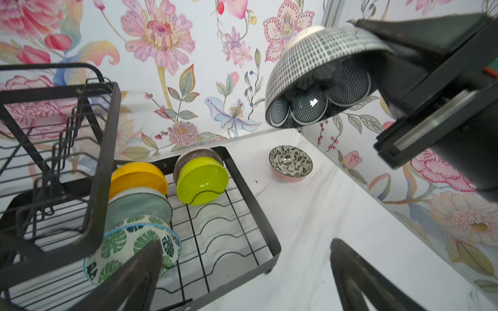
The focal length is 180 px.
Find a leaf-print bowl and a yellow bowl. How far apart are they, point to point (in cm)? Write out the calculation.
Leaf-print bowl: pixel (126, 240), depth ≈ 29.2 cm
Yellow bowl: pixel (203, 178), depth ≈ 40.5 cm
Offset across the image ≈ 12.8 cm
Depth offset = 40.5 − 29.2 = 11.3 cm
Total distance = √(offset across the image² + depth offset²) = √(12.8² + 11.3²) = 17.1 cm
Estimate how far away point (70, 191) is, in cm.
36.3
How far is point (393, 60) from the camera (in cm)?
11.4
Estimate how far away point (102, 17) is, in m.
0.345
